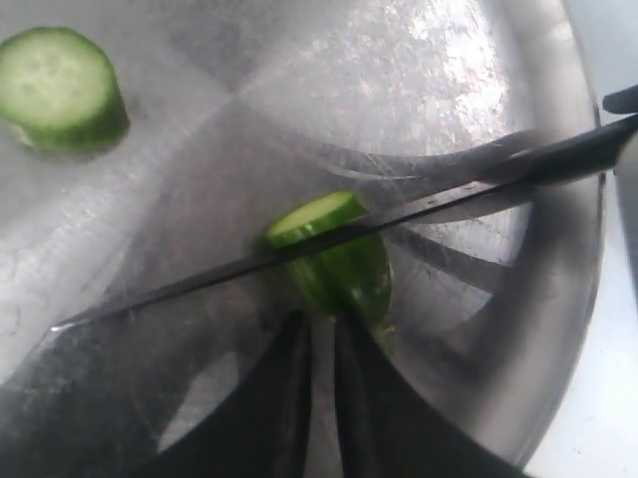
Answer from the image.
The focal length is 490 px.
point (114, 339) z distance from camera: 4.3 inches
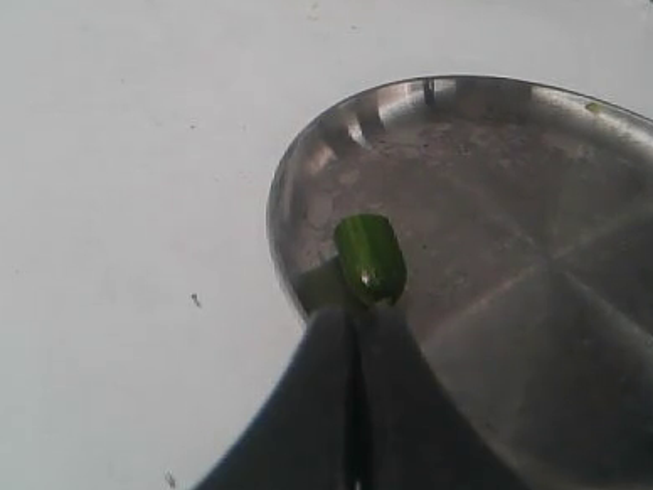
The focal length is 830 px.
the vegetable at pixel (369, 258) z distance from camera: 13.0 inches
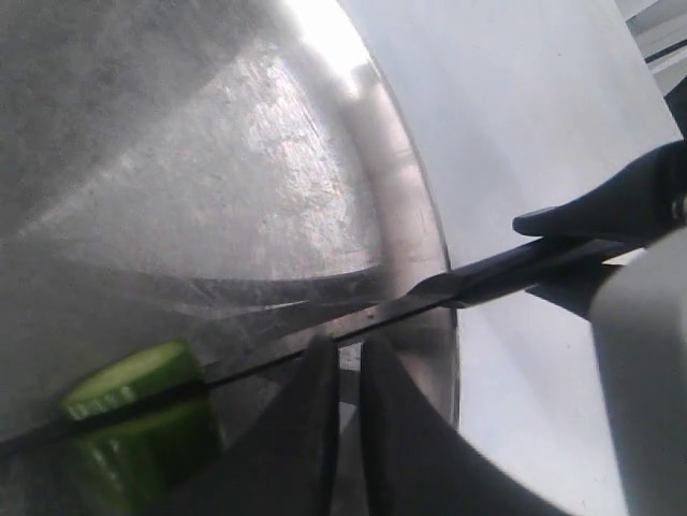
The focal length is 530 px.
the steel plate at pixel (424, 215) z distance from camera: 7.8 inches
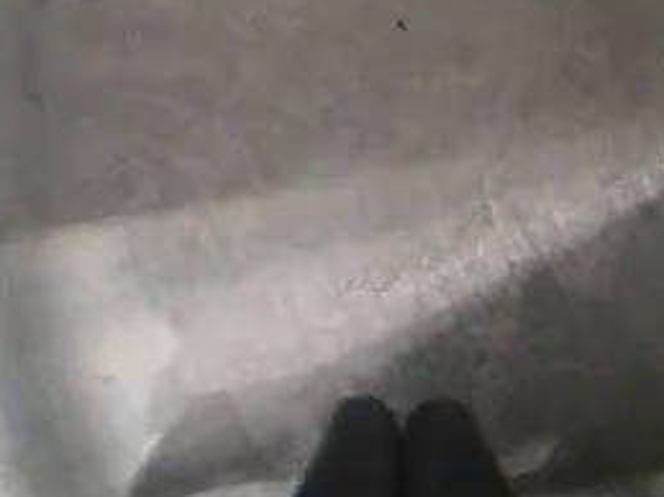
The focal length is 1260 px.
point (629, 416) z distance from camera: 6.1 inches
